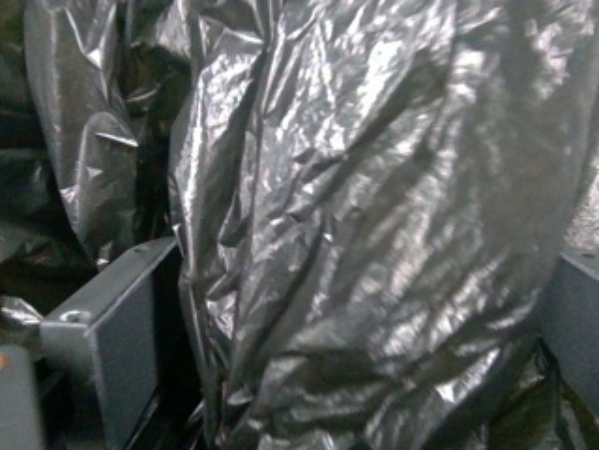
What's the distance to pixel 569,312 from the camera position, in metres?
Looks like 0.080 metres.

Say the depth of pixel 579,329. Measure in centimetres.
Its depth is about 7.8 centimetres.

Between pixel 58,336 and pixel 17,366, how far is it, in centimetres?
approx 0.6 centimetres

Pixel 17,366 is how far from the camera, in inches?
Somewhere near 2.2 inches.

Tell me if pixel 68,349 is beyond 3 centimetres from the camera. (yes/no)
yes

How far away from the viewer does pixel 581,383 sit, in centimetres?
Roughly 7.8 centimetres from the viewpoint.

